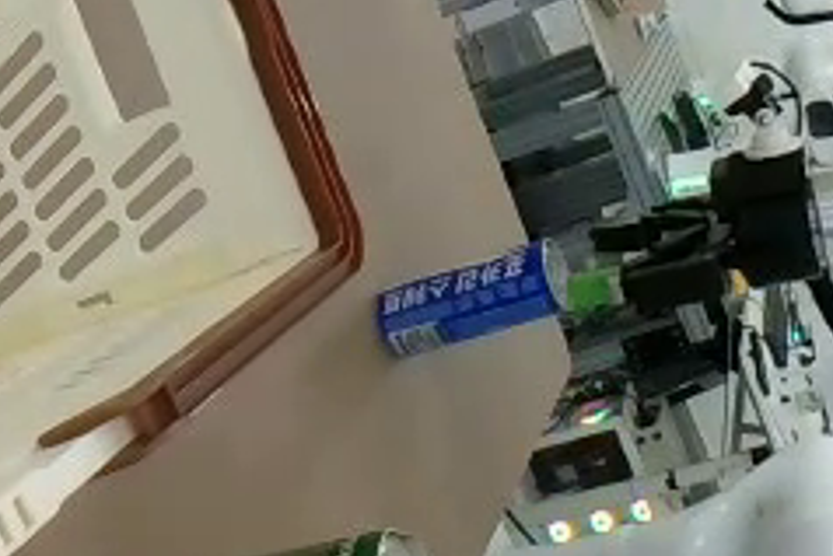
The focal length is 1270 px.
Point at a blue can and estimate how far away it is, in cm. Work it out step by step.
Position in the image: (453, 305)
Edge pixels: (379, 325), (564, 274)
Size in pixels = √((564 - 379)² + (325 - 274)²) = 192 px
Actual size ≈ 13.3 cm
Depth = focal length × actual size / size in pixels = 1270 × 13.3 / 192 = 88.0 cm
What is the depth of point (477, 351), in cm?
103.6
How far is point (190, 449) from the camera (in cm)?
62.9
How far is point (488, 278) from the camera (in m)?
0.861
